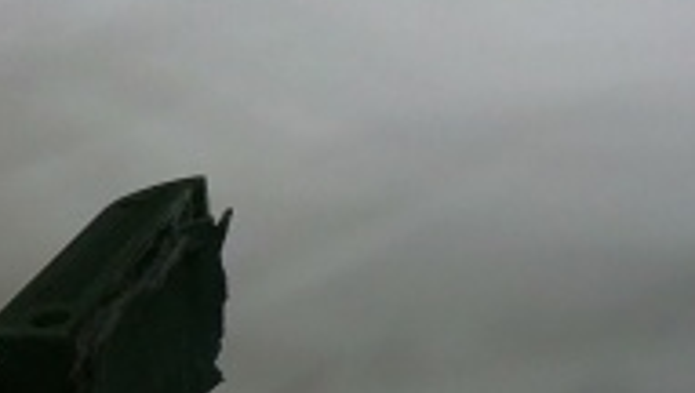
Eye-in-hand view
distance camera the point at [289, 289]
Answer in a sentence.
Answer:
It's 0.232m away.
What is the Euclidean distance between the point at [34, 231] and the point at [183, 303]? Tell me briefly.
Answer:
Roughly 0.181m in a straight line.
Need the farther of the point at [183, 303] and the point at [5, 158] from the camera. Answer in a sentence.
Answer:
It would be the point at [5, 158].
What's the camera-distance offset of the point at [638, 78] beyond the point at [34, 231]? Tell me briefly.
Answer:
Roughly 0.056m.
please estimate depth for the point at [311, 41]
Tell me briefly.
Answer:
Somewhere near 0.334m.
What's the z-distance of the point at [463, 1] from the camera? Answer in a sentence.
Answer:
The camera is 0.357m from the point at [463, 1].
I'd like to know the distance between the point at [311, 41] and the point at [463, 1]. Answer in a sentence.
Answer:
It comes to 0.075m.
